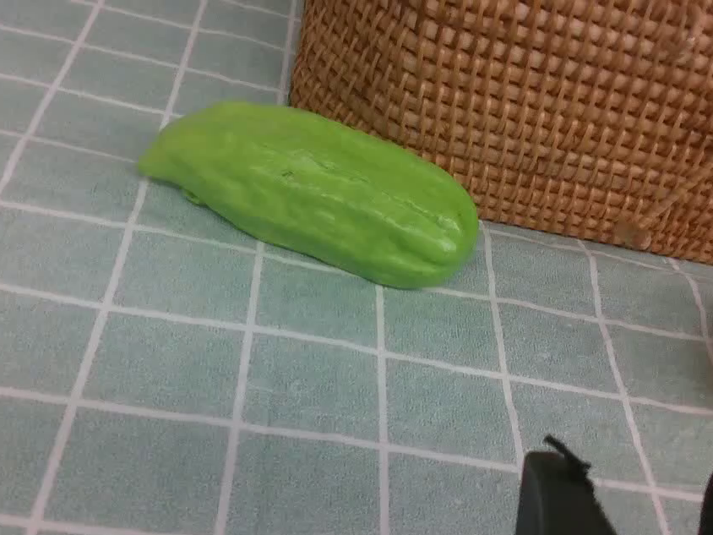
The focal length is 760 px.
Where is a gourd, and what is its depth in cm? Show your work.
Position in the image: (315, 191)
Endpoints: (289, 249), (337, 122)
Size in pixels = sqrt((337 - 289)^2 + (249 - 122)^2) = 136 px
Actual size ≈ 5.3 cm
Depth = focal length * actual size / size in pixels = 760 * 5.3 / 136 = 29.6 cm
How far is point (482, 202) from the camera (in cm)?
33.8
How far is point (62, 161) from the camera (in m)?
0.315
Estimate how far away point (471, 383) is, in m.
0.290
